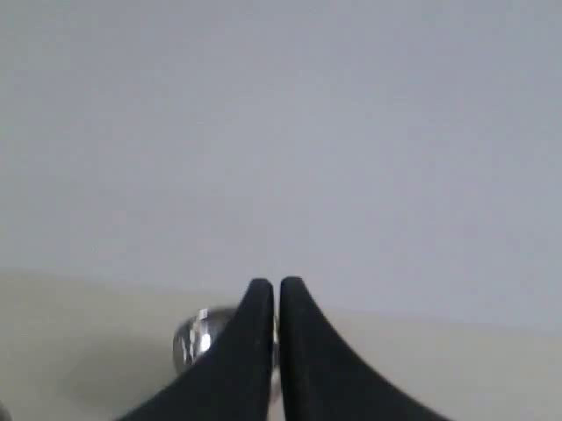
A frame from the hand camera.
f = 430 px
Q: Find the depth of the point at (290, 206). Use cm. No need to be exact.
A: 68cm
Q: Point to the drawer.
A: can't see any drawer
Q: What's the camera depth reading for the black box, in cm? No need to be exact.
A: not in this picture
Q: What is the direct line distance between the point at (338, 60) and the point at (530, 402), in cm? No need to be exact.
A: 49cm
